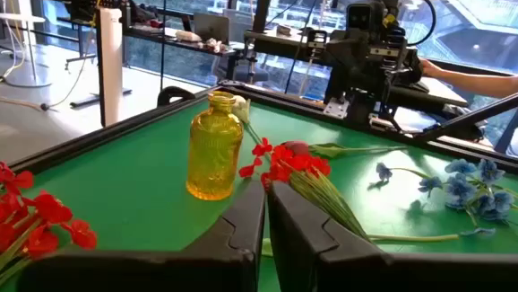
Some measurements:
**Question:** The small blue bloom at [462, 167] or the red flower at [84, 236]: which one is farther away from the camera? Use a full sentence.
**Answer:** Checking the small blue bloom at [462, 167] against the red flower at [84, 236], the farther from the camera turns out to be the small blue bloom.

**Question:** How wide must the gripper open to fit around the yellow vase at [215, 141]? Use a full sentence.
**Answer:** The width of the yellow vase at [215, 141] is 6.0 cm.

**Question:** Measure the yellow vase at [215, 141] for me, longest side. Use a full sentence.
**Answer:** The longest measurement of the yellow vase at [215, 141] is around 13.6 cm.

